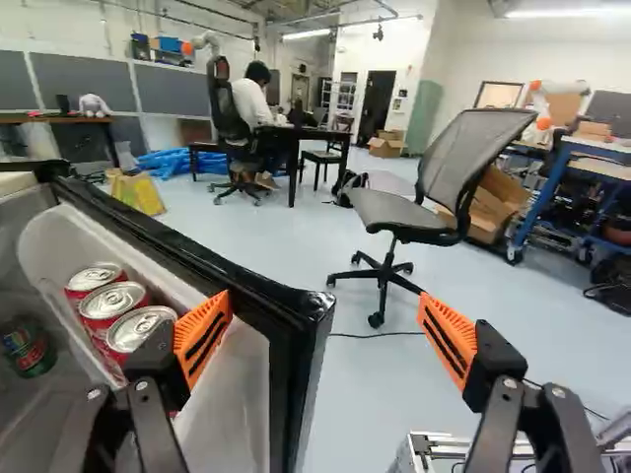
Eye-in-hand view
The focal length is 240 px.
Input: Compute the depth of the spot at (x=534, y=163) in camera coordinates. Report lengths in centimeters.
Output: 361.6 cm
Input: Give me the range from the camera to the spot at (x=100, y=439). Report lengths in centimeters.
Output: 9.0 cm
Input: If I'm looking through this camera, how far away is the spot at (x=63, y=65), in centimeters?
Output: 218.4 cm
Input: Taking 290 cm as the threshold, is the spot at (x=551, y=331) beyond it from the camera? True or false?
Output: False
